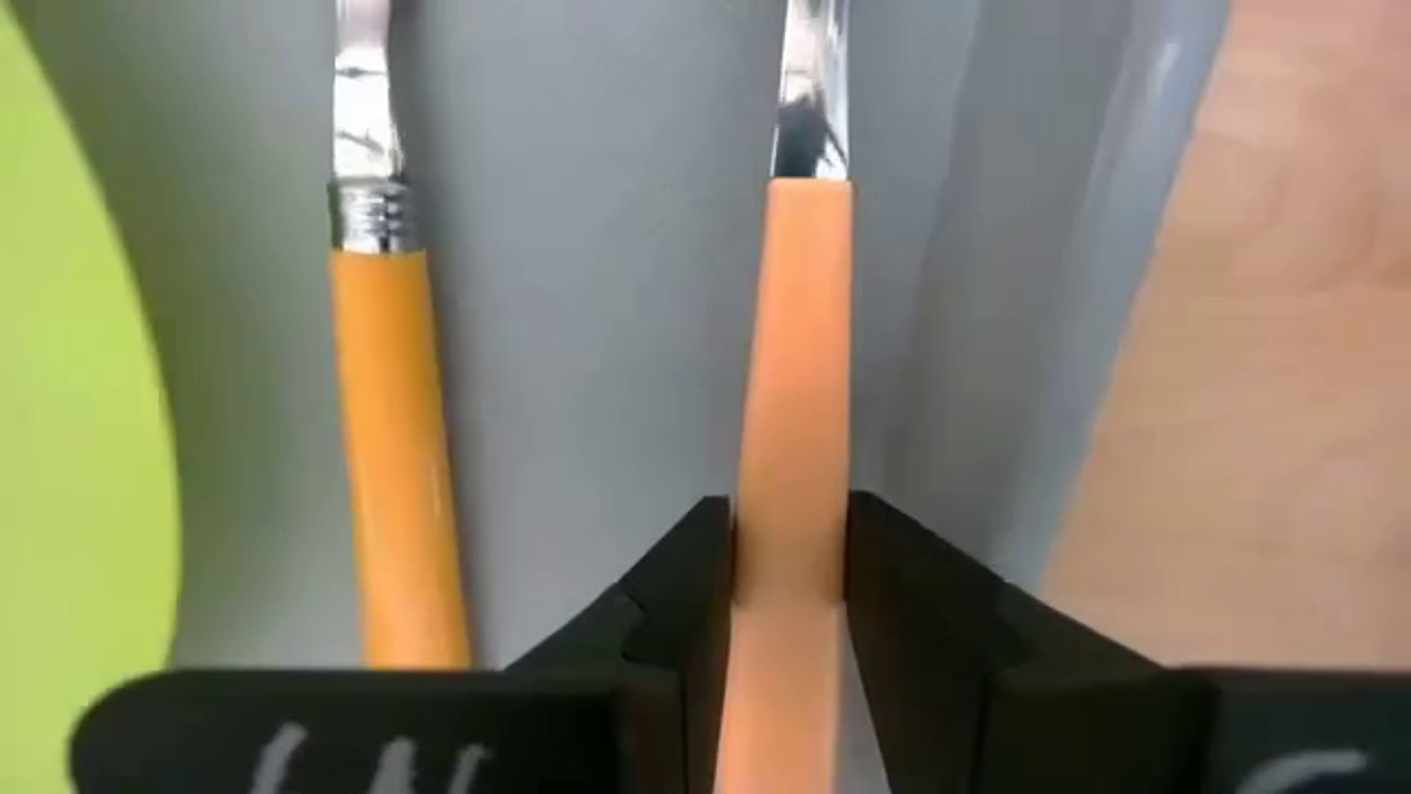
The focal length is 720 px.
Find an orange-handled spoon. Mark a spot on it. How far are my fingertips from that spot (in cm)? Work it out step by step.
Where the fingertips would meet: at (778, 522), depth: about 10.9 cm
Orange-handled spoon: at (389, 373), depth: about 10.0 cm
Forward = object depth - fingertip depth = 10.0 - 10.9 = -0.9 cm
Right of the fingertips: about -5.5 cm
Down from the fingertips: about -2.2 cm
Distance = sqrt(forward^2 + right^2 + down^2) = sqrt((-0.9)^2 + (-5.5)^2 + (-2.2)^2) = 6.0 cm
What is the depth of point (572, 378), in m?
0.111
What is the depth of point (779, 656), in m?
0.100
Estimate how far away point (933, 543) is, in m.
0.085
